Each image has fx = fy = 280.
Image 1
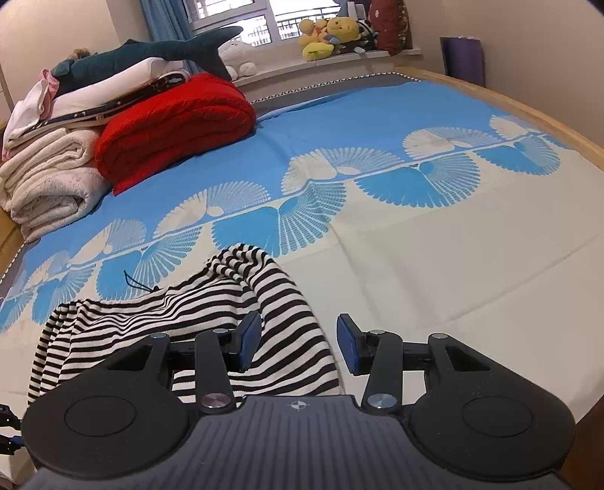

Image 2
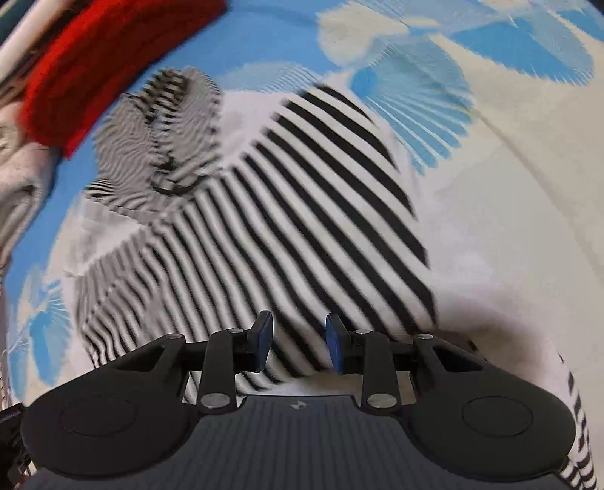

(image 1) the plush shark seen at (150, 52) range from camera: 72.8 centimetres
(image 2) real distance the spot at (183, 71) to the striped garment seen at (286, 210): 32.4 centimetres
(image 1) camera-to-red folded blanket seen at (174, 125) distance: 75.0 centimetres
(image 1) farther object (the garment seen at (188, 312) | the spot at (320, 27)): The spot at (320, 27)
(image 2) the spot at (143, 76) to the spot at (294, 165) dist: 54.9 centimetres
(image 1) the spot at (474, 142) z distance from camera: 54.3 centimetres
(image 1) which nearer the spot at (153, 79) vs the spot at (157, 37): The spot at (153, 79)
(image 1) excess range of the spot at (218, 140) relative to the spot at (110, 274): 35.0 centimetres
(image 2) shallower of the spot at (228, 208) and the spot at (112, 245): The spot at (228, 208)
